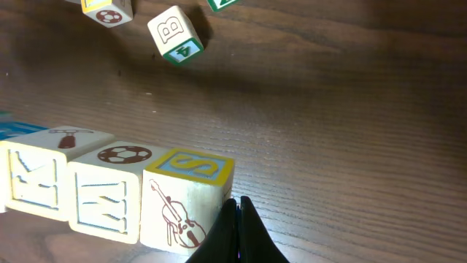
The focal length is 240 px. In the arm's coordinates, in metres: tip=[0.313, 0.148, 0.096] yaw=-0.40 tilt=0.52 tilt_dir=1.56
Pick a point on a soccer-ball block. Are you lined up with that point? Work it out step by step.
Soccer-ball block: pixel (106, 172)
Spot straight below the gripper: (258, 179)
Offset right in the picture ≈ -0.043 m
Offset up in the picture ≈ 0.019 m
Picture right, in the arm's axes = (cos(yaw), sin(yaw)) = (cos(-0.40), sin(-0.40)) = (0.921, -0.389)
Picture up, in the arm's axes = (-sin(yaw), cos(yaw)) = (0.389, 0.921)
Move = offset right × picture right + offset up × picture up = -0.043 × (0.921, -0.389) + 0.019 × (0.389, 0.921) = (-0.032, 0.034) m
New position = tip + move = (0.313, 0.148) + (-0.032, 0.034) = (0.281, 0.182) m
Length of the move = √((-0.032)² + 0.034²) = 0.047 m
Lined up (within 0.02 m)? 0.047 ≥ 0.02, so no
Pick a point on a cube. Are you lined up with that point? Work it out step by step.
Cube: pixel (176, 37)
Spot straight below the gripper: (258, 179)
Offset right in the picture ≈ -0.058 m
Offset up in the picture ≈ 0.110 m
Picture right, in the arm's axes = (cos(yaw), sin(yaw)) = (cos(-0.40), sin(-0.40)) = (0.921, -0.389)
Picture up, in the arm's axes = (-sin(yaw), cos(yaw)) = (0.389, 0.921)
Move = offset right × picture right + offset up × picture up = -0.058 × (0.921, -0.389) + 0.110 × (0.389, 0.921) = (-0.011, 0.124) m
New position = tip + move = (0.313, 0.148) + (-0.011, 0.124) = (0.302, 0.272) m
Length of the move = √((-0.011)² + 0.124²) = 0.124 m
Lined up (within 0.02 m)? 0.124 ≥ 0.02, so no
